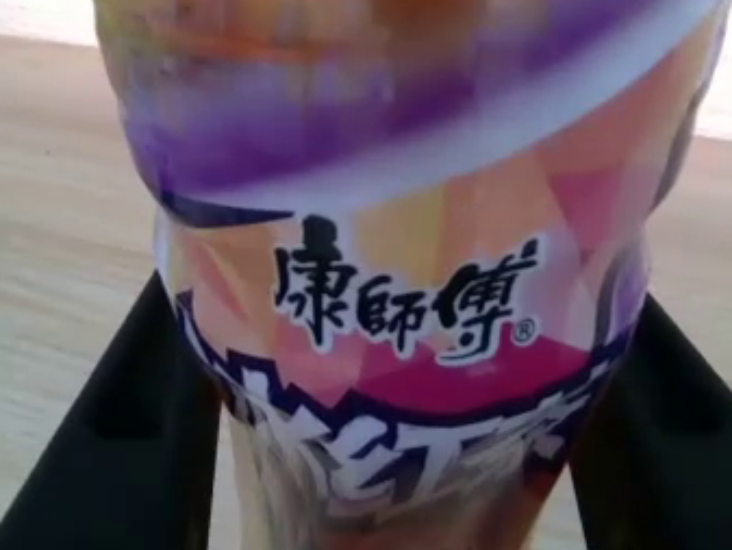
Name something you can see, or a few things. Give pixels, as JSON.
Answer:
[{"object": "orange bottle", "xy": [422, 183]}]

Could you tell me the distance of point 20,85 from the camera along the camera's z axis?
0.443 meters

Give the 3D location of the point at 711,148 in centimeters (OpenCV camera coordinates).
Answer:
(19.2, -7.1, 40.4)

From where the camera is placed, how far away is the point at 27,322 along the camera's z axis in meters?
0.259

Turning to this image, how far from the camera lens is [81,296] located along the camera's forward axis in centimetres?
27.4

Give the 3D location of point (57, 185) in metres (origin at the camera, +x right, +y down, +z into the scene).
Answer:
(-0.152, -0.044, 0.343)

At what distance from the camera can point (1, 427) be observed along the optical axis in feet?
0.723

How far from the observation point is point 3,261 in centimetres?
28.9

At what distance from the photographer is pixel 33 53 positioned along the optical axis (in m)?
0.490

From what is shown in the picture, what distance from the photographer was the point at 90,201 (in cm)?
33.3

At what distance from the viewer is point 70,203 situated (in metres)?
0.330
